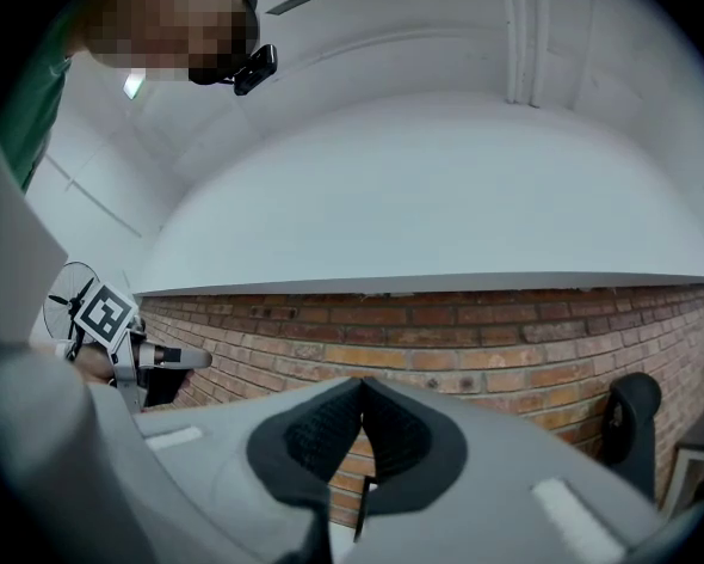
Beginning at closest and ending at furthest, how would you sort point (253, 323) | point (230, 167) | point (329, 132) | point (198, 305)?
point (253, 323)
point (198, 305)
point (329, 132)
point (230, 167)

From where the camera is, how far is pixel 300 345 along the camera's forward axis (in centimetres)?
54.4

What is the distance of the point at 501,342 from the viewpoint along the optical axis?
0.36m

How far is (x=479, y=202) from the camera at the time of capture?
394 millimetres

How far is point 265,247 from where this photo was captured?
591mm

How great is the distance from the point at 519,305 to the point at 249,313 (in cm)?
93.1

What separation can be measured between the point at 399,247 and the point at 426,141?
1.847 feet

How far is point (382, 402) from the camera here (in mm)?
81

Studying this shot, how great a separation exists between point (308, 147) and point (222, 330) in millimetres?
1082

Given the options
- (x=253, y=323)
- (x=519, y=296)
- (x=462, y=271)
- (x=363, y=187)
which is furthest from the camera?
(x=253, y=323)

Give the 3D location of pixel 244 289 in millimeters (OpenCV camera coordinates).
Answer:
(-392, 26, 605)

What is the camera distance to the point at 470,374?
1.170ft

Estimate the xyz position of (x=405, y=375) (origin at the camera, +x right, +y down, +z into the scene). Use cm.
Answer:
(13.3, 23.8, 41.1)

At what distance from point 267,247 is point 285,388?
0.46m

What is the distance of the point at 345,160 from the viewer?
0.69 metres

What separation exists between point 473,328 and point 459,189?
39.0cm

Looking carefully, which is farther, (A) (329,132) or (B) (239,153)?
(B) (239,153)

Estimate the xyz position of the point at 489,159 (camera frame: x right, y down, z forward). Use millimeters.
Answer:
(468, -431, 453)

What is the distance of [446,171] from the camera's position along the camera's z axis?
0.48 m

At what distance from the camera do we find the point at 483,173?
43.2cm

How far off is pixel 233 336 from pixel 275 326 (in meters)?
0.23

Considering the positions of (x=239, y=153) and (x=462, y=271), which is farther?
(x=239, y=153)
